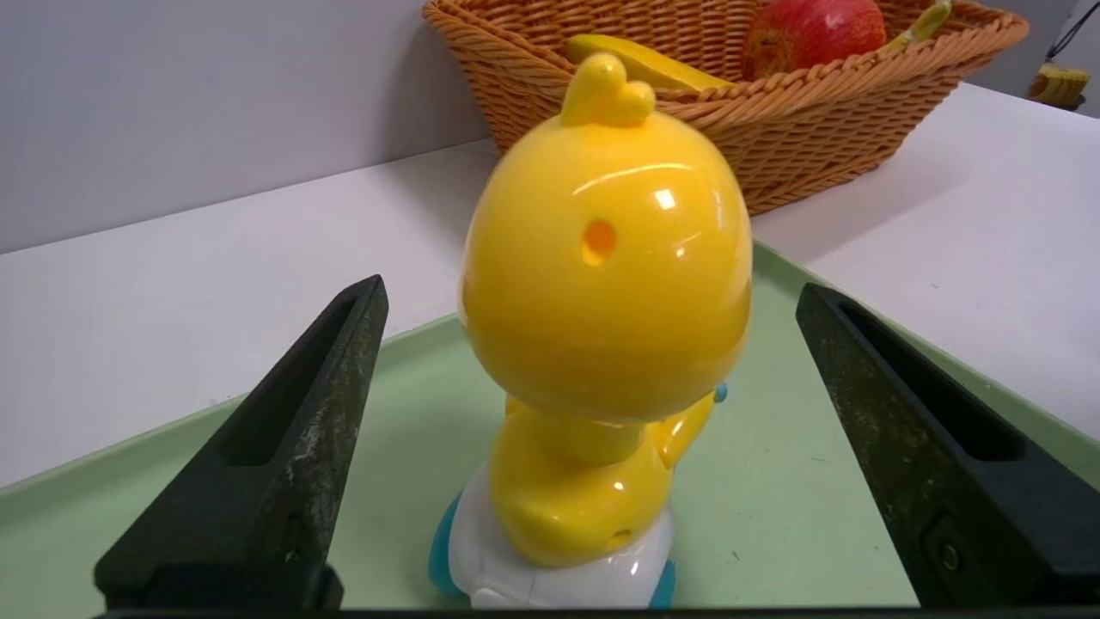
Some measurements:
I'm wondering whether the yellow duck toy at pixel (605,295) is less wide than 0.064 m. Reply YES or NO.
YES
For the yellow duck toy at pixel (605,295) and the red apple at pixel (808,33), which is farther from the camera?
The red apple
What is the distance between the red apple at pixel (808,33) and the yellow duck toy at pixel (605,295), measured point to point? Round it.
32 cm
